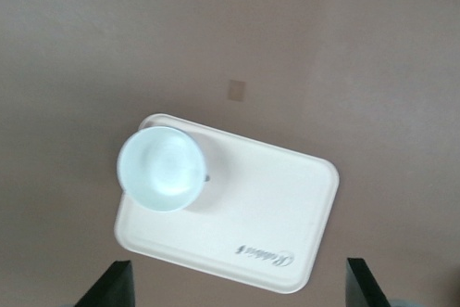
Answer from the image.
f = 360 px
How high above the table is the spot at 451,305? Its height is 0.0 inches.
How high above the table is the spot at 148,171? Its height is 0.9 inches.
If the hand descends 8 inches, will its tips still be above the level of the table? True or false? True
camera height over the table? The camera is at 21.2 inches.
